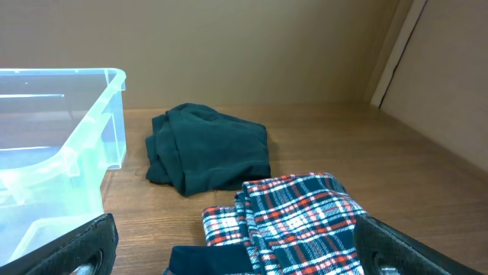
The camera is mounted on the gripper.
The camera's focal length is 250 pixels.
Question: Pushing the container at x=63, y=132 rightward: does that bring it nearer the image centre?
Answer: Yes.

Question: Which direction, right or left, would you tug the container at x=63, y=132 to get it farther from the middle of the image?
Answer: Left.

